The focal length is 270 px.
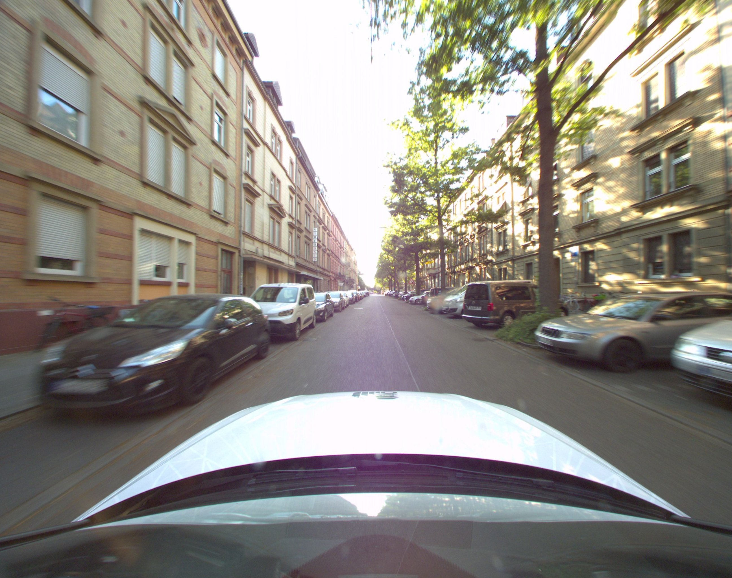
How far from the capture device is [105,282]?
7.96m

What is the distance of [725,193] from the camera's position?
9.21 metres

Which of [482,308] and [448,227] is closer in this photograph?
[482,308]

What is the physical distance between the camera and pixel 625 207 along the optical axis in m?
13.0

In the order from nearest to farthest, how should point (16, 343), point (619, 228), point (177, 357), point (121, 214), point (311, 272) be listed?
point (177, 357)
point (16, 343)
point (121, 214)
point (619, 228)
point (311, 272)

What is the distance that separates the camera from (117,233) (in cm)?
833

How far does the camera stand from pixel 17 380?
13.9 ft

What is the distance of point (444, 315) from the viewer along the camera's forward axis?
16286 mm

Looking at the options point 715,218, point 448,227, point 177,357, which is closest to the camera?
point 177,357

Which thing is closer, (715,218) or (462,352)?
(462,352)

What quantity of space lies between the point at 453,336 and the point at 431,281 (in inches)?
2009

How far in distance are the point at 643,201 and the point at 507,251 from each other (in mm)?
12393

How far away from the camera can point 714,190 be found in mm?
9636

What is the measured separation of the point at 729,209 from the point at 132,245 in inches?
782

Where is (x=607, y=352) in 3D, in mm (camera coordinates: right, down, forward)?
(4301, 1170, 4995)

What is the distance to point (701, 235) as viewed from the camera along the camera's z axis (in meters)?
10.0

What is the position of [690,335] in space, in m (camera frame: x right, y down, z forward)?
(4.55, 0.67, 3.90)

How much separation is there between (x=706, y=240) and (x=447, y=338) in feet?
33.5

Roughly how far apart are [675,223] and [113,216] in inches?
787

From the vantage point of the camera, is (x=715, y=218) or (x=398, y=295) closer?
(x=715, y=218)

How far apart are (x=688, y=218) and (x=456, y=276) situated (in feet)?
99.2

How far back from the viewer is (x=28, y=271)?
617 centimetres

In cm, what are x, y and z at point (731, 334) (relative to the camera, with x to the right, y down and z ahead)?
(464, 60, 353)
